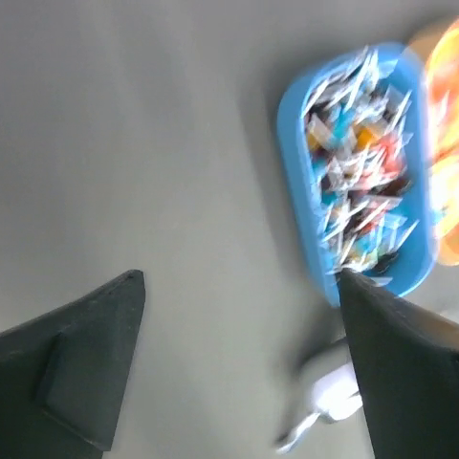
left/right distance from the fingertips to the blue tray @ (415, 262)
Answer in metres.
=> About 0.148 metres right, I think.
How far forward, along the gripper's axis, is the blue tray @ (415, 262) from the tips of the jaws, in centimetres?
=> 10.2 centimetres or so.
